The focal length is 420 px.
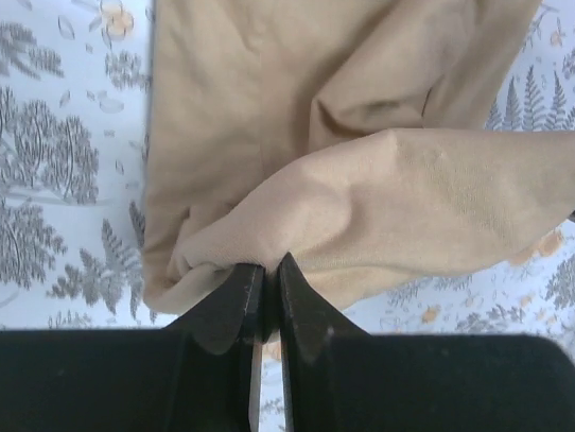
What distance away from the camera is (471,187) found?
0.177m

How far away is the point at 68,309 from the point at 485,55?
30.8 cm

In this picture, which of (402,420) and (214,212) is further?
(214,212)

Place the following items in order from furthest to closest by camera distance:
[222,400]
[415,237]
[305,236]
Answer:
[415,237], [305,236], [222,400]

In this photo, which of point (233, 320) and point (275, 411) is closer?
point (233, 320)

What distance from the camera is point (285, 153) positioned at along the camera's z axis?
0.246m

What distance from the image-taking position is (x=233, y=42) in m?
0.210

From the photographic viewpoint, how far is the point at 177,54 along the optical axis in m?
0.205

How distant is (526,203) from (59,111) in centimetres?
21.8

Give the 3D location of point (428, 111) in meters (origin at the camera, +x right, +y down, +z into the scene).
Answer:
(0.090, -0.067, 0.269)

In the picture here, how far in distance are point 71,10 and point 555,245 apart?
0.464 meters

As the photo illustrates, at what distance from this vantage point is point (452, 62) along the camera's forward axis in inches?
10.25

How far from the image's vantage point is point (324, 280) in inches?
6.48

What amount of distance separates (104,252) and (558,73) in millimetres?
361

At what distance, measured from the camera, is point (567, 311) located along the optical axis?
1.635 feet

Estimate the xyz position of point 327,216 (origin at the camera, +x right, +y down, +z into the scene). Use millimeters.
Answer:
(14, 0, 154)

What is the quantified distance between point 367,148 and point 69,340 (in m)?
0.152

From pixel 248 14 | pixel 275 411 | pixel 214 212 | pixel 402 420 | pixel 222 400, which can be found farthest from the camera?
pixel 275 411

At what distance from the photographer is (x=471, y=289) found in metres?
0.398

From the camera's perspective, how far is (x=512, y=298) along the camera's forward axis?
0.436 meters

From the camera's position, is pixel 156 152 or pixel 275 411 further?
pixel 275 411

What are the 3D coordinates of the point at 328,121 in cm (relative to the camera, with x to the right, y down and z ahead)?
(2.2, -5.2, 23.0)

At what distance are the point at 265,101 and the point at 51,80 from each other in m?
0.106
